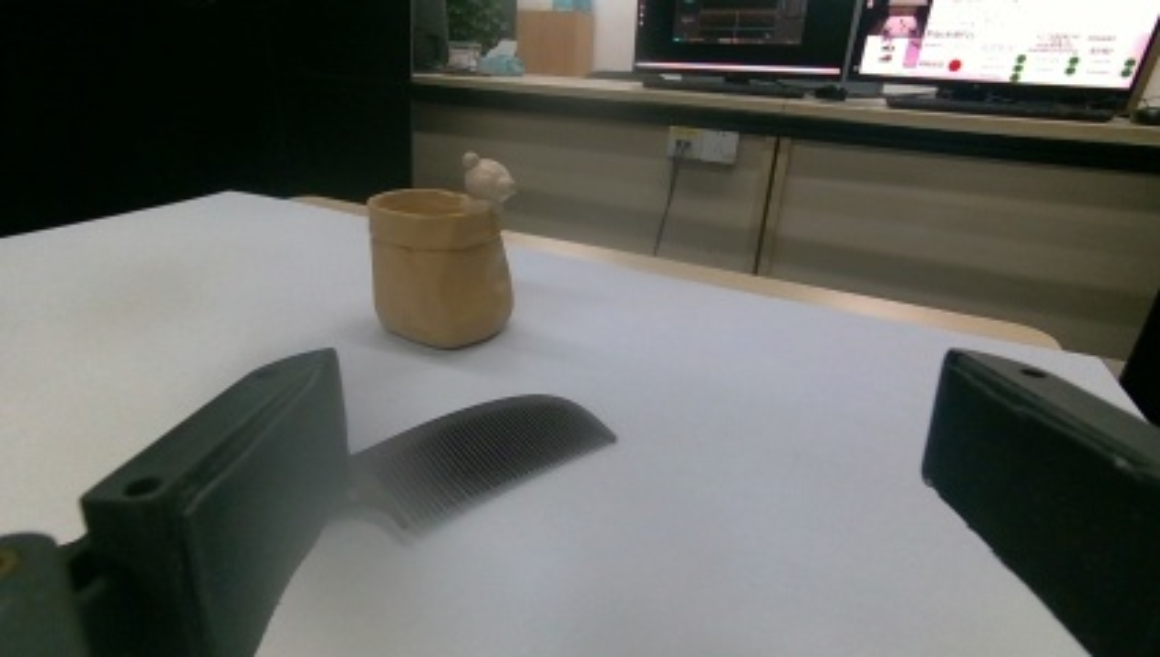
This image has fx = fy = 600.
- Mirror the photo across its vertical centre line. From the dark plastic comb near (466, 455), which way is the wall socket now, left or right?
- Left
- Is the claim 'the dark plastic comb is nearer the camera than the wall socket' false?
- No
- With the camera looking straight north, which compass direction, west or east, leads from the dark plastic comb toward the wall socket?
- East
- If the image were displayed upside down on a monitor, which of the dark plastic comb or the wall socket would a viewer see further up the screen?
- The dark plastic comb
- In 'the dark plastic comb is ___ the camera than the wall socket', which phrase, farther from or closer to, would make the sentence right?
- Closer to
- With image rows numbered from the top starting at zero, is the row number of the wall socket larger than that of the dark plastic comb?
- No
